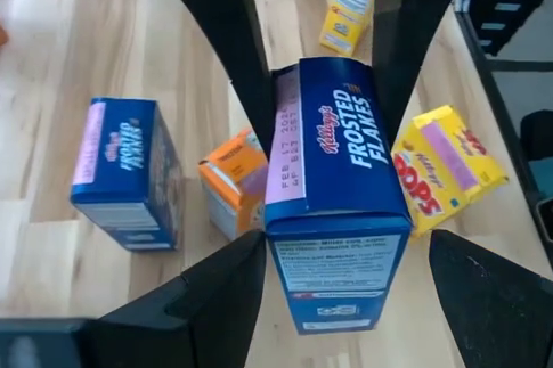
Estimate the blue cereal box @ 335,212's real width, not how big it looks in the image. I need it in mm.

40

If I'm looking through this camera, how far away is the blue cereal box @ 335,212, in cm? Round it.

10

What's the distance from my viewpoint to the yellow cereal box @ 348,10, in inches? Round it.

16

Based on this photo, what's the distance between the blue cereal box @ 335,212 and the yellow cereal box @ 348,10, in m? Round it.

0.35

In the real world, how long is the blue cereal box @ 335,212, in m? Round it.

0.12

